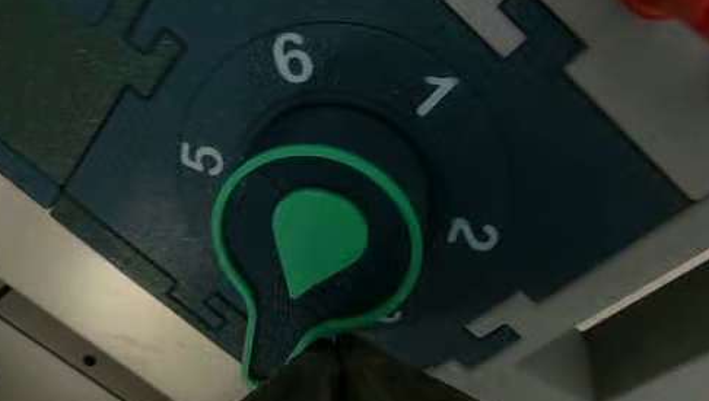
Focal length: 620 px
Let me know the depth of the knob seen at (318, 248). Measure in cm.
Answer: Roughly 11.6cm
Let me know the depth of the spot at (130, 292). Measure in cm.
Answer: Roughly 28.1cm
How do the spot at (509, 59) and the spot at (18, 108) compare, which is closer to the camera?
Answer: The spot at (509, 59)
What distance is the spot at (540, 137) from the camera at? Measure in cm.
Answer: Roughly 12.2cm
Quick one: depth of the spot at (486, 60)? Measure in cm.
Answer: Roughly 11.8cm
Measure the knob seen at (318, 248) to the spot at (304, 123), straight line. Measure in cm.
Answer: Roughly 2.5cm
